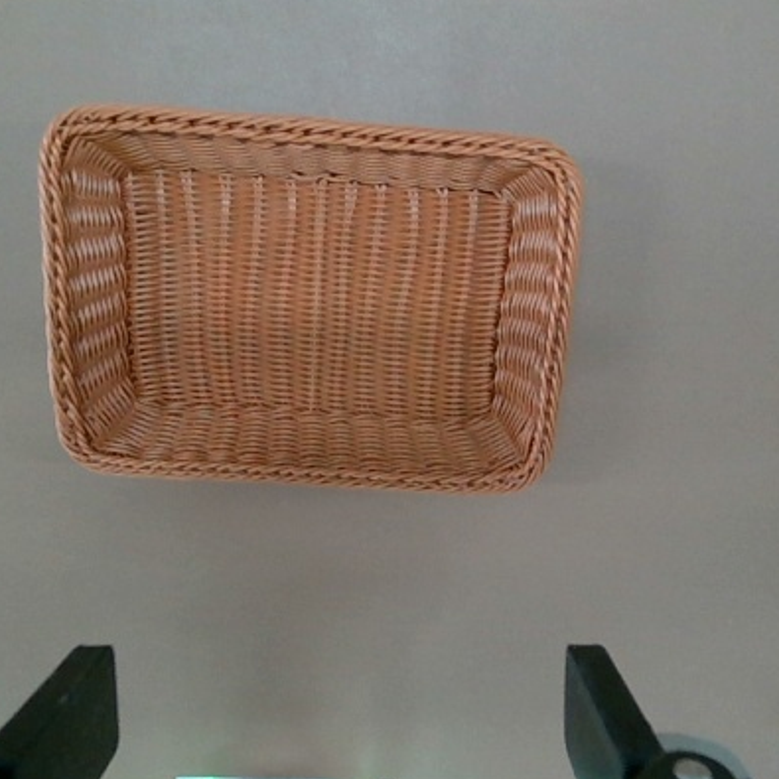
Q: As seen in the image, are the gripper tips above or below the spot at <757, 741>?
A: above
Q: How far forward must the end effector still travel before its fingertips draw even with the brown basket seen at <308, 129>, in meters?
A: 0.332 m
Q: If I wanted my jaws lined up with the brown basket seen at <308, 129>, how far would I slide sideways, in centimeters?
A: left by 4.2 cm
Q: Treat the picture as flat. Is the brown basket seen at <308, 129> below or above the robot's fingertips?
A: above
